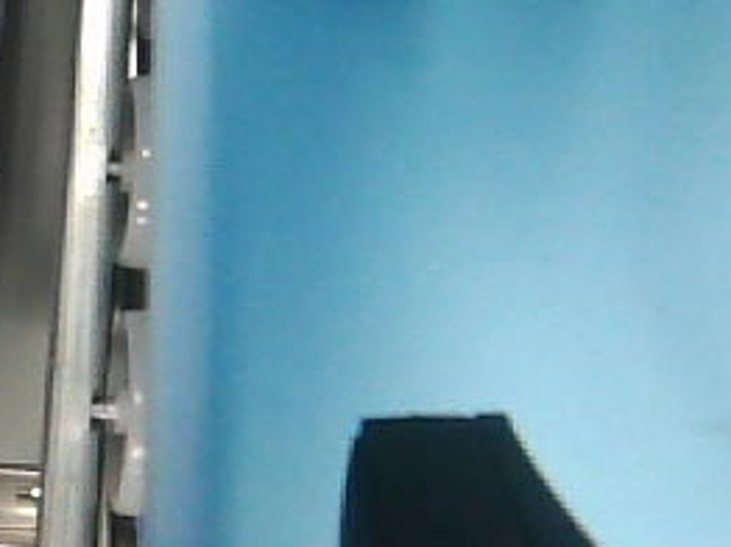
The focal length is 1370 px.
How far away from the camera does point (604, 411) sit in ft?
0.677

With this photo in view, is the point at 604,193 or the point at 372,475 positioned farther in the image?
the point at 604,193

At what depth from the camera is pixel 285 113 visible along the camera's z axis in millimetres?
214

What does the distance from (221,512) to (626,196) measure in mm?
79

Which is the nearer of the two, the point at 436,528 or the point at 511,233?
the point at 436,528

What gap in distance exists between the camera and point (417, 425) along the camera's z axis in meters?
0.107

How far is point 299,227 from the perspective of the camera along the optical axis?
21.6 centimetres

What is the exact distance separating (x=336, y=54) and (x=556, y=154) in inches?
1.40

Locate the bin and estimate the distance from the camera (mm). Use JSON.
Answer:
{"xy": [609, 60], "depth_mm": 212}

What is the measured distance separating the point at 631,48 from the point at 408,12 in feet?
0.108

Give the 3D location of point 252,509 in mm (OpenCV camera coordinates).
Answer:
(-18, 37, 224)

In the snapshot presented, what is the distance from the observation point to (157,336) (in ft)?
0.384

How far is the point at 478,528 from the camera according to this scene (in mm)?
97

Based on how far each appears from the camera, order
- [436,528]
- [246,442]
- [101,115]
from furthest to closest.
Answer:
[246,442] > [101,115] > [436,528]

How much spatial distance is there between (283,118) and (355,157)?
0.041ft

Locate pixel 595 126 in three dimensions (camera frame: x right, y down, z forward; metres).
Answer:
(0.033, -0.022, 0.210)

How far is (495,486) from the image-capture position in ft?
0.329

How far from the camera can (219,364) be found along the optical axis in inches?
8.87
